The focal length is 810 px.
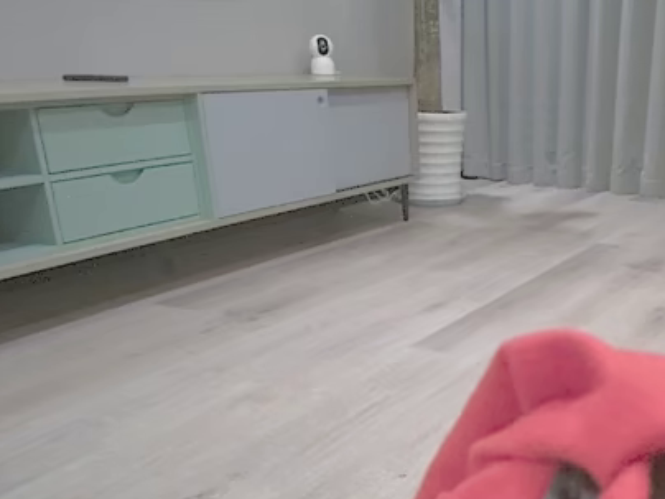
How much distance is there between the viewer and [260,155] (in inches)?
101.16

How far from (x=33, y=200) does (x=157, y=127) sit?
1.151 feet

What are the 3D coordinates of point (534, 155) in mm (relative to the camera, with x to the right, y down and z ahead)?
(963, -482, 4032)

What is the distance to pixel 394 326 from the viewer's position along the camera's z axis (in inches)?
77.53

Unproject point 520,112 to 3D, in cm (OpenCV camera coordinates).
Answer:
(89.5, -67.9, 403.5)

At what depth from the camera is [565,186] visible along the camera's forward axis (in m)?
3.937

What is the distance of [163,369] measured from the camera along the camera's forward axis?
1.799 m

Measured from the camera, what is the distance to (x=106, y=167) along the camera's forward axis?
2.196 meters

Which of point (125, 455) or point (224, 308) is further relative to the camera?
point (224, 308)

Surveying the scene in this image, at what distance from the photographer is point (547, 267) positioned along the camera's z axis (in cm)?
247.3

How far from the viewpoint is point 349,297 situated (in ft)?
7.332

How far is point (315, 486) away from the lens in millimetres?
1258

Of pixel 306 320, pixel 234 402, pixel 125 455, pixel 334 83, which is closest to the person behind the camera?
pixel 125 455

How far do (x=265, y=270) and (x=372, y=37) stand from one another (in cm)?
143.6

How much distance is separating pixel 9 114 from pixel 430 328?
974 millimetres

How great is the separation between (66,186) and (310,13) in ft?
4.771

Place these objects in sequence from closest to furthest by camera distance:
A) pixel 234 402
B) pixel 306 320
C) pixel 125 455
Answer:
pixel 125 455 < pixel 234 402 < pixel 306 320

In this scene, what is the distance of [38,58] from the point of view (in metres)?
2.475

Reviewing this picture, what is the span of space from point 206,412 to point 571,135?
282.6cm

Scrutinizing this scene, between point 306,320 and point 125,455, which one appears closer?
point 125,455

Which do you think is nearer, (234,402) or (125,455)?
(125,455)

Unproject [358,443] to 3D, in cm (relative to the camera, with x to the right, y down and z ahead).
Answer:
(3.4, 32.1, 138.1)

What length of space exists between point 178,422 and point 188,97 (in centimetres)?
107.2
